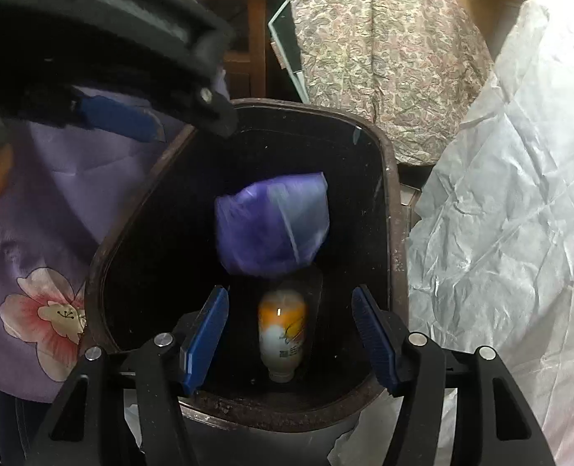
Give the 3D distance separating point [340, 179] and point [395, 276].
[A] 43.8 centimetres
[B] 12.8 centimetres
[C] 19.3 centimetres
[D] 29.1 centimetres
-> C
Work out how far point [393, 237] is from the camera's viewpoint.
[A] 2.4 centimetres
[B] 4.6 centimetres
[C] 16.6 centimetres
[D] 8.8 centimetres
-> C
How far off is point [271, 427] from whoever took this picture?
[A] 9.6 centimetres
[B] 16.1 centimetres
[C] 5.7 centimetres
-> A
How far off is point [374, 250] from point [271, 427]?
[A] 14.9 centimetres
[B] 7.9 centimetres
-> A
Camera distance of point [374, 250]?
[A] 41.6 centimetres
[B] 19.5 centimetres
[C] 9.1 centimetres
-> B
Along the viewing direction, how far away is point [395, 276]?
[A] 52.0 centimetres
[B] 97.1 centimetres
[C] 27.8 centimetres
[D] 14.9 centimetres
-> D
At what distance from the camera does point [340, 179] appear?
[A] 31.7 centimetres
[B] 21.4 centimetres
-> A
